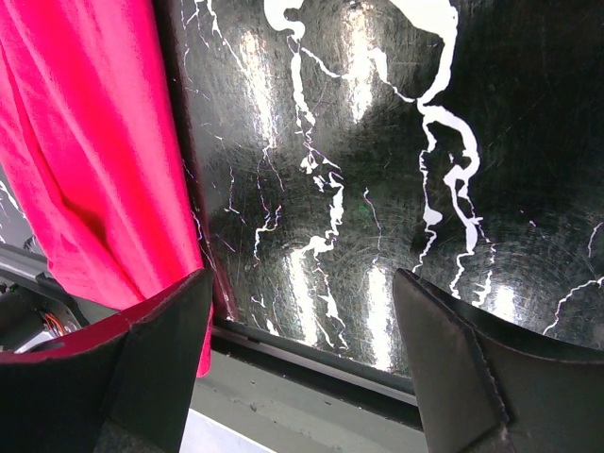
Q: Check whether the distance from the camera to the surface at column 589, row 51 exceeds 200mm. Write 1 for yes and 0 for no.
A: 0
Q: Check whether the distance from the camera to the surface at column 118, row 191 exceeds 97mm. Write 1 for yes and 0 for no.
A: 1
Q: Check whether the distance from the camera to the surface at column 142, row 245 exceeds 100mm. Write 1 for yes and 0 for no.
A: 1
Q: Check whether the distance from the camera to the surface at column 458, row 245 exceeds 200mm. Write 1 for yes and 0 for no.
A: 0
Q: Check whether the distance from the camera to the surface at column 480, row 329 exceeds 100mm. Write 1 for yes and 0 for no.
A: 0
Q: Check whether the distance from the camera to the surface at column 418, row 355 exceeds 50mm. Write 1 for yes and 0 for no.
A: 1
